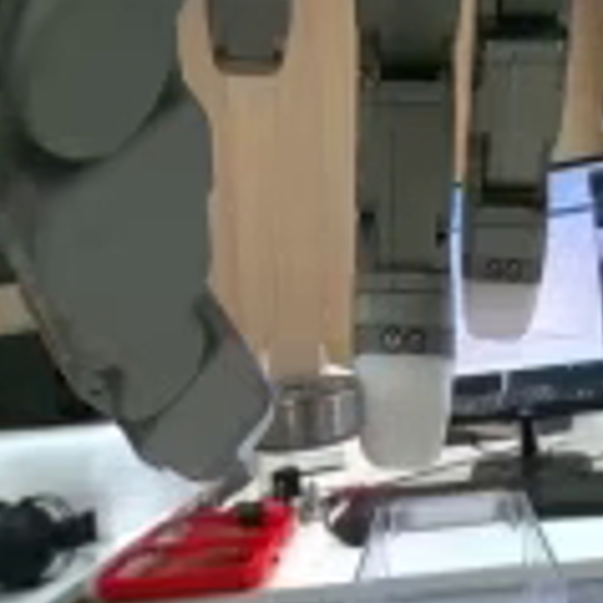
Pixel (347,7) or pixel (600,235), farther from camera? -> Pixel (347,7).
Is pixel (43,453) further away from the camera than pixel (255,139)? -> Nope.
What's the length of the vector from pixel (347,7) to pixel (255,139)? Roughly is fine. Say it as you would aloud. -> Fifty-seven centimetres.
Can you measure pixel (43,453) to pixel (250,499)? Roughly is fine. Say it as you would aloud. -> Thirty-five centimetres.
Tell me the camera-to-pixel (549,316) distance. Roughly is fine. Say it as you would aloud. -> One hundred ten centimetres.
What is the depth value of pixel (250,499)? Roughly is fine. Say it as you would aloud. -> One hundred twenty-four centimetres.
